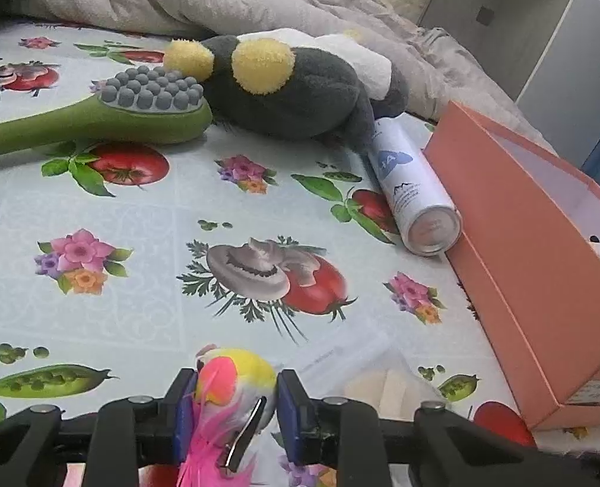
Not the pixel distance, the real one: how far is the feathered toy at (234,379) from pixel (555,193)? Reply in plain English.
About 619mm apart.
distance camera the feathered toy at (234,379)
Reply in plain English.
Roughly 138mm.
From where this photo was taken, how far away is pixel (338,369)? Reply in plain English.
The camera is 263mm from pixel (338,369).
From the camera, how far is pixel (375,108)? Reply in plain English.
That's 531mm.
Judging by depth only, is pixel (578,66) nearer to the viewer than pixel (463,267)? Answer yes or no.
no
